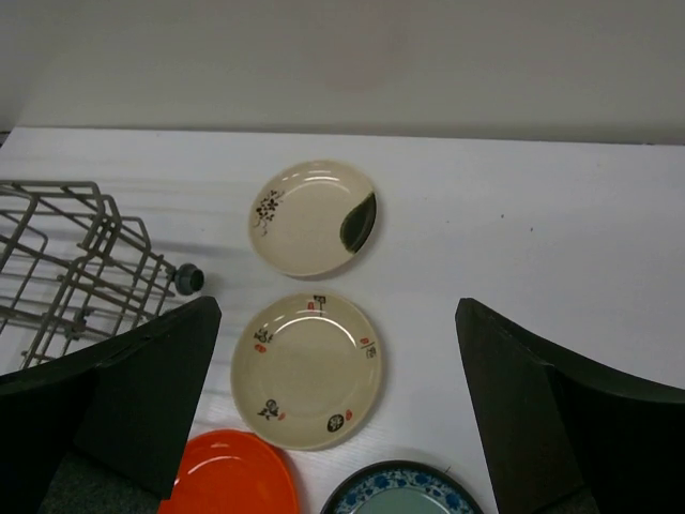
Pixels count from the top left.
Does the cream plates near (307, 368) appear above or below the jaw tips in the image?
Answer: below
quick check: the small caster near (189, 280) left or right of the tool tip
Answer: left
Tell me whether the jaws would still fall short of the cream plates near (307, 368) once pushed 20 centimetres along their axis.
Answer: no
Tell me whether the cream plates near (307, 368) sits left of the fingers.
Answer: yes
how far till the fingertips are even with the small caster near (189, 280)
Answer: about 184 millimetres
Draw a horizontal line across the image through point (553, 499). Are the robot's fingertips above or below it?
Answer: above
